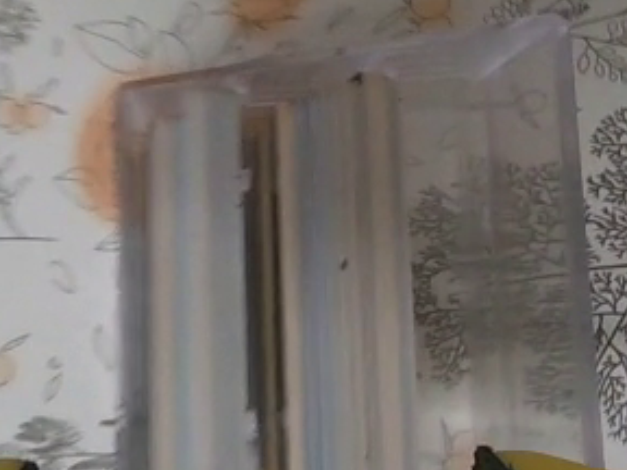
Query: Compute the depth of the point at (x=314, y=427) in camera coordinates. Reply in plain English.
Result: About 0.159 m from the camera.
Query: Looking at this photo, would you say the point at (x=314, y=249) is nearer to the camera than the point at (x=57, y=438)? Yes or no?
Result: yes
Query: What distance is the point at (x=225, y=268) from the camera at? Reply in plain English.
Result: About 0.175 m.
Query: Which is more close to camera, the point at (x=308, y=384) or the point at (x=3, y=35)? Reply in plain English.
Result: It looks like the point at (x=308, y=384) is nearer.
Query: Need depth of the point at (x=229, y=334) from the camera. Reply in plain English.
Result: 0.174 m from the camera.
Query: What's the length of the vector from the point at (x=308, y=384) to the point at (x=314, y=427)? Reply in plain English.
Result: Straight line: 0.008 m.
